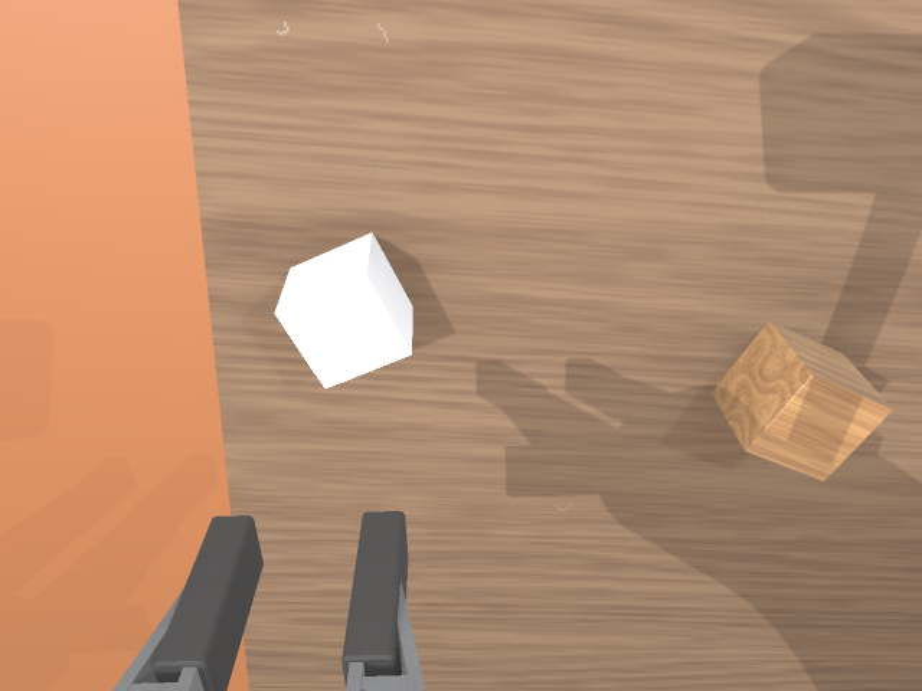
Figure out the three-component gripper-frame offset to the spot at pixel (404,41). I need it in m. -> 0.017 meters to the right, then 0.086 meters up, then 0.129 meters forward
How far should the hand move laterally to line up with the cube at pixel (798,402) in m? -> 0.157 meters to the right
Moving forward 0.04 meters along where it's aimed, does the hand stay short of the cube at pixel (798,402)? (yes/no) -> Yes
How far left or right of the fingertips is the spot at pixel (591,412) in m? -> 0.091 meters to the right
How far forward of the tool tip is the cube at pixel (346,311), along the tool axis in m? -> 0.098 meters
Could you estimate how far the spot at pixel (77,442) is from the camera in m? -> 0.308 meters
